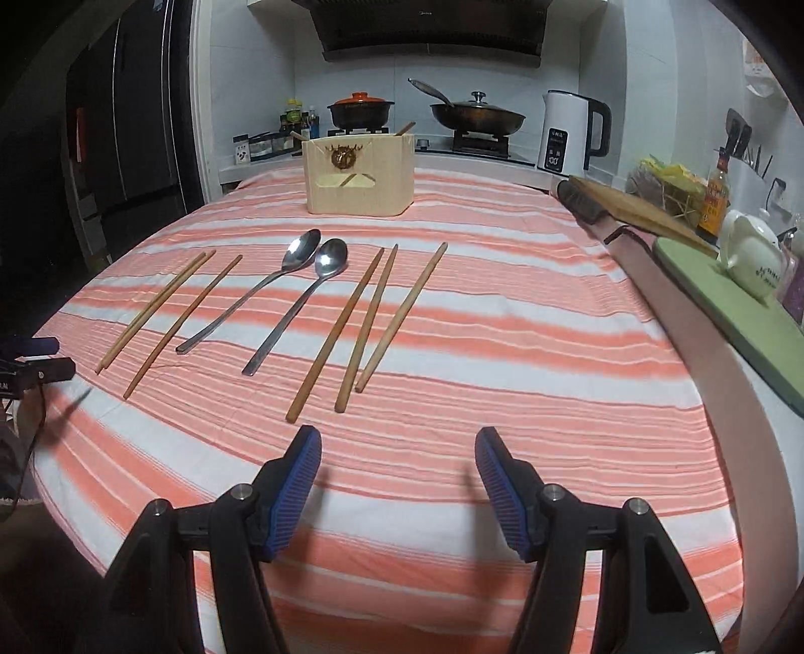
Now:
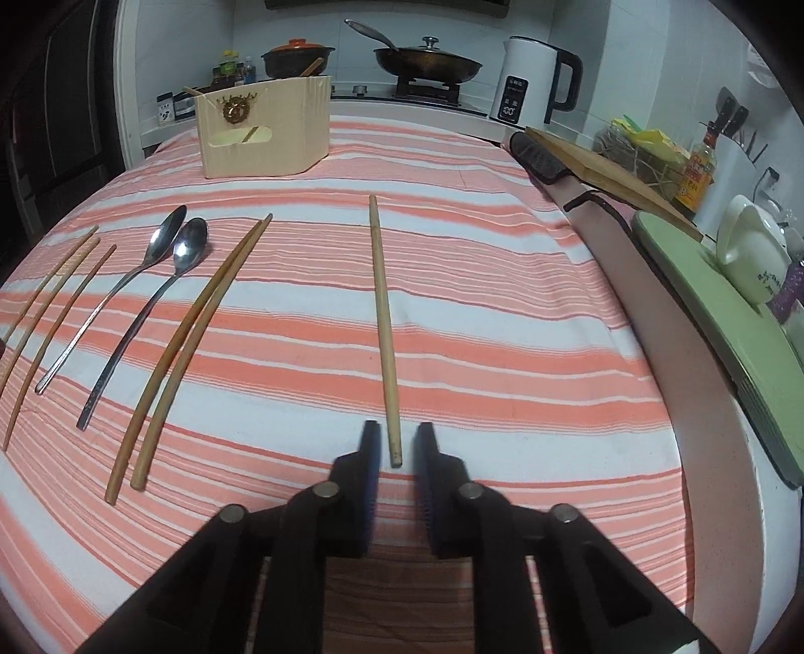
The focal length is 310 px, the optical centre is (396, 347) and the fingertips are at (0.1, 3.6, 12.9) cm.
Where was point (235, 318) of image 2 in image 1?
[389, 307]
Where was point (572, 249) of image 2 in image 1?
[612, 272]
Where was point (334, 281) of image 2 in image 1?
[451, 288]
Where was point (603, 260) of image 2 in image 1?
[635, 279]
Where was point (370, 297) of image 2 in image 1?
[478, 299]
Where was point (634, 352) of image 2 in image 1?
[661, 336]
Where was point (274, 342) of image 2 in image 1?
[422, 321]
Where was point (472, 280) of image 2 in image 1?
[544, 292]
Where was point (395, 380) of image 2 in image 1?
[507, 343]
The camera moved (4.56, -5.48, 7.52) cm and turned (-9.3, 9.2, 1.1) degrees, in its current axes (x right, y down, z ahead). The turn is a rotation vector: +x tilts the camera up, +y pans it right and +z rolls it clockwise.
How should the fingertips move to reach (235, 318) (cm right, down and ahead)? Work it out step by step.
Same point in image 1: (389, 307)
Lens distortion: too large to triangulate
Estimated depth ~ 16.2 cm
Right of the camera ~ -9.3 cm
Down from the camera ~ -1.7 cm
Offset = (right, down, depth) - fingertips = (-9.3, -1.7, 16.2) - (0.1, 3.6, 12.9) = (-9.4, -5.3, 3.3) cm
Is that point where the fingertips would close? no
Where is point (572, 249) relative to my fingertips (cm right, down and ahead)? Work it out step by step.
Same point in image 1: (612, 272)
Lens distortion: too large to triangulate
Estimated depth ~ 24.2 cm
Right of the camera ~ 16.2 cm
Down from the camera ~ -9.0 cm
Offset = (right, down, depth) - fingertips = (16.2, -9.0, 24.2) - (0.1, 3.6, 12.9) = (16.1, -12.6, 11.3) cm
Is that point where the fingertips would close? no
